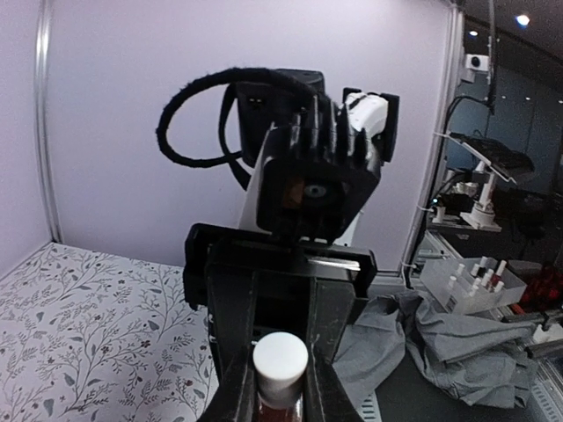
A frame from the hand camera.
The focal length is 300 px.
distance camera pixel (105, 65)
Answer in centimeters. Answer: 59.2
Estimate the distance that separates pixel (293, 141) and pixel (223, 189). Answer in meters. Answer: 0.630
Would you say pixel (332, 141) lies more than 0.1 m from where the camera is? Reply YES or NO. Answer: NO
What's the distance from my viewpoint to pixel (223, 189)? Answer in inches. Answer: 27.3
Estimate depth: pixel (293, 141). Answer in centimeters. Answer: 7.7
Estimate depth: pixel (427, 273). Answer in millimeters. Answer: 717
